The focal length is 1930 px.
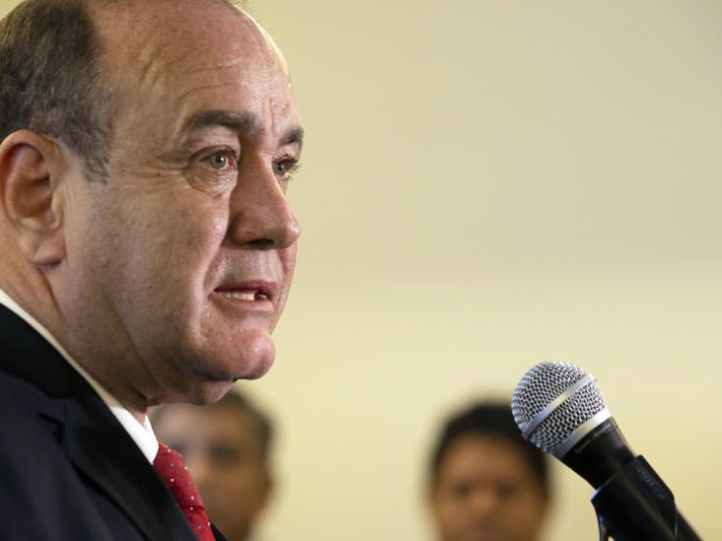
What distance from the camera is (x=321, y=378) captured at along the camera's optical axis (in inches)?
356

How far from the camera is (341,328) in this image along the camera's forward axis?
902 cm

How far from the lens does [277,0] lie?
929 centimetres

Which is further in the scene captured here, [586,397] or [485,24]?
[485,24]

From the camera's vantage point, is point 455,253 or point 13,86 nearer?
point 13,86

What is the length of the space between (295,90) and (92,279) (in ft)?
22.8

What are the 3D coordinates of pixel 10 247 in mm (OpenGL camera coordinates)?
(-439, 28, -2418)

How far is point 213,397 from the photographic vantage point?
251cm

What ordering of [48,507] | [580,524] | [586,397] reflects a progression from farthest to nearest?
[580,524]
[586,397]
[48,507]

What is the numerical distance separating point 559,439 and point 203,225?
0.50m

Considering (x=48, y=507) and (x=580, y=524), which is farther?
(x=580, y=524)

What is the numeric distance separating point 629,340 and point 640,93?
1176 millimetres

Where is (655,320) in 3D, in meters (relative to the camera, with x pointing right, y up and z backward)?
(1.32, -0.23, -8.63)

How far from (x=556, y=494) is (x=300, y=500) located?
1857 millimetres

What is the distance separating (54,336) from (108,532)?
1.38 feet

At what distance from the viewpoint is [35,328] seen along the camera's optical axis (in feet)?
7.61

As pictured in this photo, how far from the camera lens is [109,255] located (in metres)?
2.32

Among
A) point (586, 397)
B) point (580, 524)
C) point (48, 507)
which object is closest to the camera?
point (48, 507)

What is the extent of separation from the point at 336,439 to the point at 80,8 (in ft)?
21.3

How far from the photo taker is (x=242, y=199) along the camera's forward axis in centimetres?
245

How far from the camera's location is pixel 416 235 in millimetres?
8998

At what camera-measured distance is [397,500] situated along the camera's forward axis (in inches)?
340

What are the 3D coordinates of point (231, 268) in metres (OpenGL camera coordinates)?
(-0.16, 0.00, -2.41)
